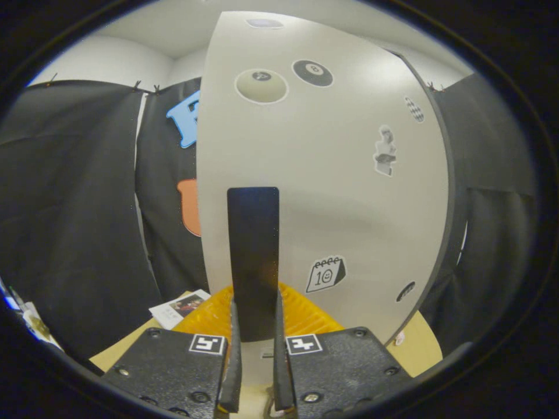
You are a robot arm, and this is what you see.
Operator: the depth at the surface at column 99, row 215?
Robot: approx. 636 millimeters
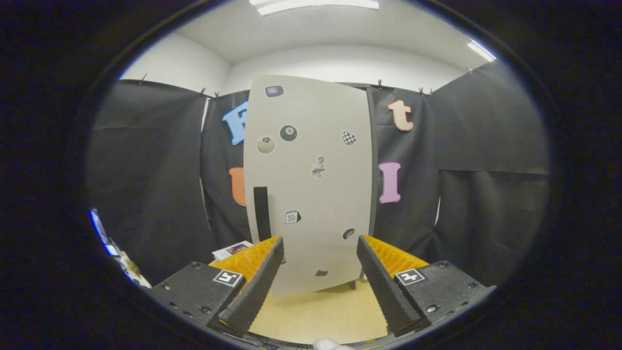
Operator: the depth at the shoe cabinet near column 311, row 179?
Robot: approx. 376 millimeters
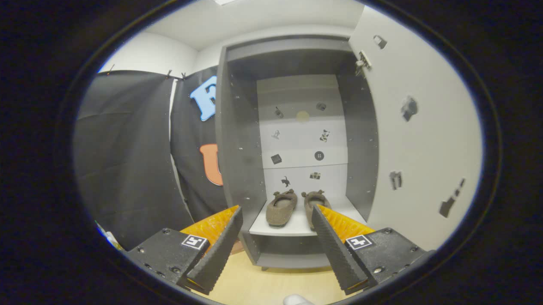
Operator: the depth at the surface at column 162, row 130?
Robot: approx. 773 millimeters
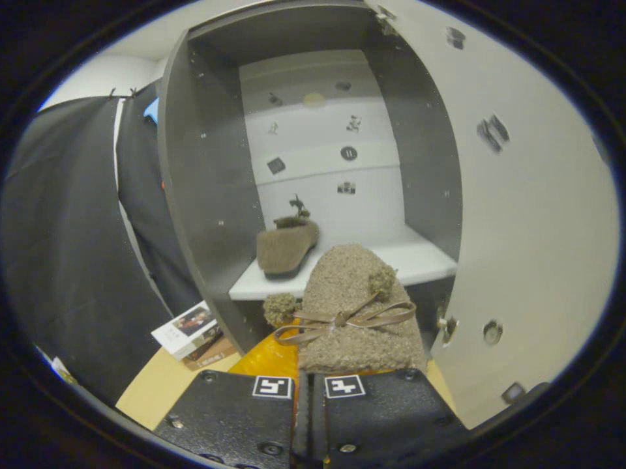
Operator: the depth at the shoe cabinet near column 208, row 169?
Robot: approx. 291 millimeters
